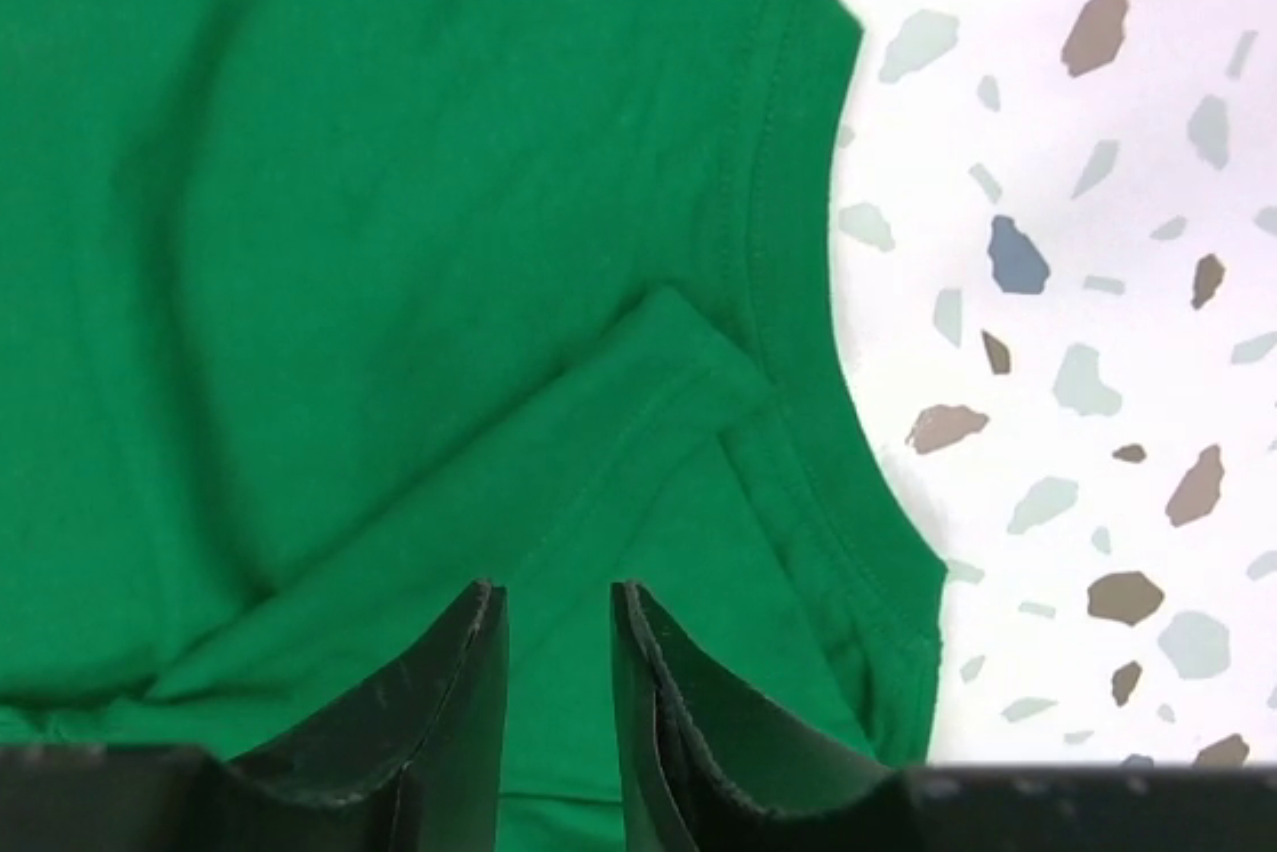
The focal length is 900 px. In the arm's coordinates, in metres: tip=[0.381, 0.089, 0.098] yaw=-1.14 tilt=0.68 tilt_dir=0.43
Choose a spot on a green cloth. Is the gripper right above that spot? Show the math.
Green cloth: at (288, 282)
Going straight down, the gripper lands at: (557, 497)
Offset right in the image ~ -0.064 m
Offset up in the image ~ 0.054 m
Image right, in the arm's axes = (cos(yaw), sin(yaw)) = (cos(-1.14), sin(-1.14)) = (0.418, -0.909)
Image up, in the arm's axes = (-sin(yaw), cos(yaw)) = (0.909, 0.418)
Move = offset right * image right + offset up * image up = -0.064 * (0.418, -0.909) + 0.054 * (0.909, 0.418) = (0.022, 0.081) m
New position = tip + move = (0.381, 0.089) + (0.022, 0.081) = (0.403, 0.170) m
Distance to move = sqrt(0.022**2 + 0.081**2) = 0.084 m
Lined up (within 0.02 m)? 0.084 >= 0.02, so no
